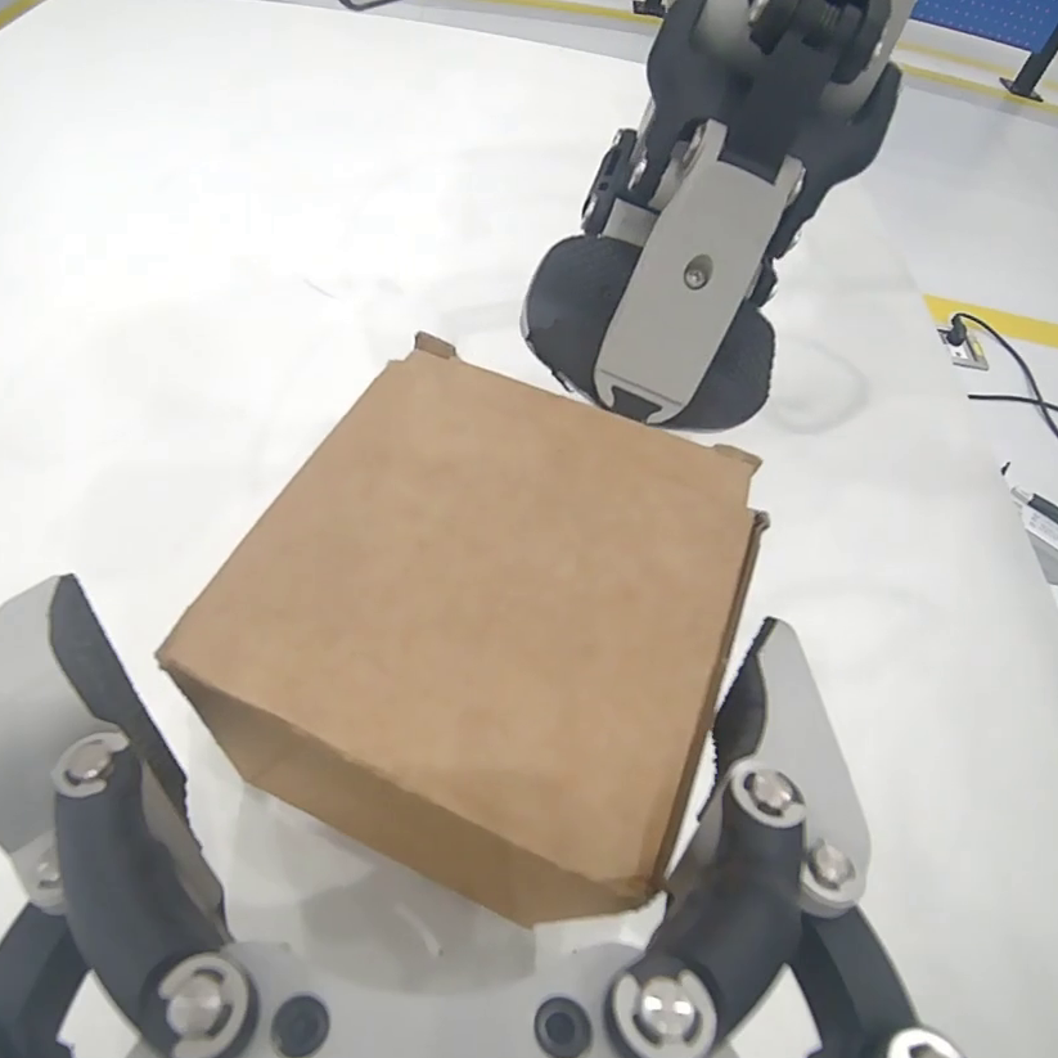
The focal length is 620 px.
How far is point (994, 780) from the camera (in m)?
0.180
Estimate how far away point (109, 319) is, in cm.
24.9
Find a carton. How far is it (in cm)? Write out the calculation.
Location: (480, 602)
Edge pixels: (239, 544), (709, 716)
Size in the image = √((709 − 239)² + (716 − 544)²) = 500 px
Actual size ≈ 8.3 cm
Distance from the camera = focal length × actual size / size in the image = 620 × 8.3 / 500 = 10.3 cm
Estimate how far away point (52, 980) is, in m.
0.073
